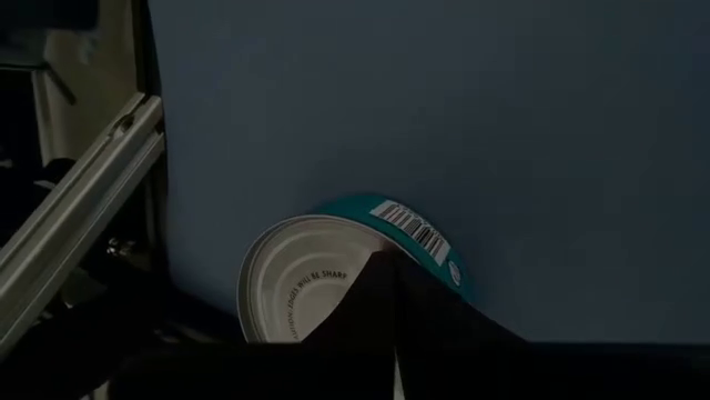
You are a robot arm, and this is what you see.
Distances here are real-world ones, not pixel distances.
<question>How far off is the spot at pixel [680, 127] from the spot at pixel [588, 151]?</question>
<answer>Looks like 0.021 metres.</answer>
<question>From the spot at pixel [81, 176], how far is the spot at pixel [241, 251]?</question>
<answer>About 0.081 metres.</answer>
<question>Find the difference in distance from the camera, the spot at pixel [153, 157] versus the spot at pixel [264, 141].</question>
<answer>By about 0.028 metres.</answer>
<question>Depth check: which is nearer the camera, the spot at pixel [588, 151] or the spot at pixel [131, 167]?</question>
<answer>Closer: the spot at pixel [588, 151]</answer>
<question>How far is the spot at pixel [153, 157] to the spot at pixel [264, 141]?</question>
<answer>Looks like 0.071 metres.</answer>
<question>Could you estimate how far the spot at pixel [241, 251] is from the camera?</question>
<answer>The depth is 0.179 metres.</answer>
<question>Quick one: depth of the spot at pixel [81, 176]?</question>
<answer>Around 0.167 metres.</answer>
